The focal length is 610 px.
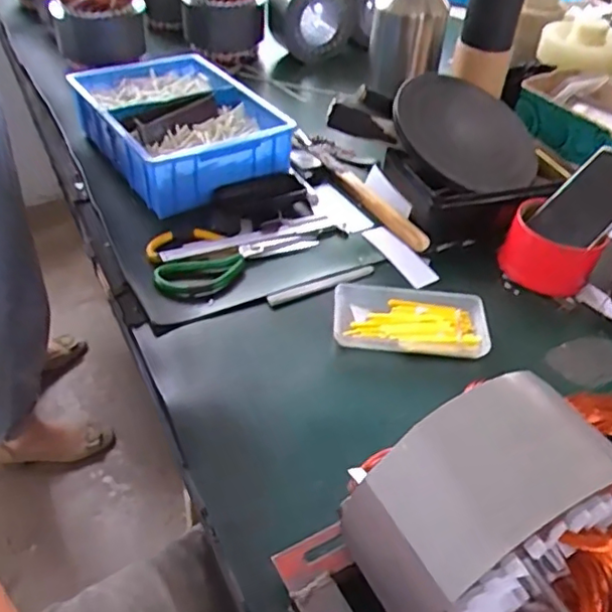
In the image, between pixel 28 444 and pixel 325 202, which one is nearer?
pixel 325 202

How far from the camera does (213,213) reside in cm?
71.5

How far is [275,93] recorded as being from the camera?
1131mm

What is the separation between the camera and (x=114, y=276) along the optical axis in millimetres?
664

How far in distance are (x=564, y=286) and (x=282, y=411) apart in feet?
1.180

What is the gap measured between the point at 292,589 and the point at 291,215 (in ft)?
1.511

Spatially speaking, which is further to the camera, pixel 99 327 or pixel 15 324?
pixel 99 327

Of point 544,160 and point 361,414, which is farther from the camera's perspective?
point 544,160

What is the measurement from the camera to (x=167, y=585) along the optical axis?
614 millimetres

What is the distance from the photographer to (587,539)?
0.959 feet

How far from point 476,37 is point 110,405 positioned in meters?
1.156

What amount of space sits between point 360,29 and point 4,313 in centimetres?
82.4

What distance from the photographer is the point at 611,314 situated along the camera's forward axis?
0.664 metres

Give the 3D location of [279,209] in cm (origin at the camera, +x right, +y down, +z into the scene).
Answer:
(-3.3, -11.8, 74.4)

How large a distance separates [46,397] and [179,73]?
91.7 centimetres

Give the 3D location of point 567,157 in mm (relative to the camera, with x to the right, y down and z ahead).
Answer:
(393, -224, 912)

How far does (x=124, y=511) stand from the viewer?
1.267 meters

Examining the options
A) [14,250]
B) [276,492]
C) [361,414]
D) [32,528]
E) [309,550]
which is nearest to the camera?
[309,550]

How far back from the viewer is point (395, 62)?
1005mm

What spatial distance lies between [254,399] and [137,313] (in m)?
0.156

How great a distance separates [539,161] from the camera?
2.594 feet

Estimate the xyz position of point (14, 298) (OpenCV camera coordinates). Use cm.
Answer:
(-47.8, -1.2, 99.5)

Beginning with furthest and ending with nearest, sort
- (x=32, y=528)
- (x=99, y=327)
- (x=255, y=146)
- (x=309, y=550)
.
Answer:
(x=99, y=327)
(x=32, y=528)
(x=255, y=146)
(x=309, y=550)
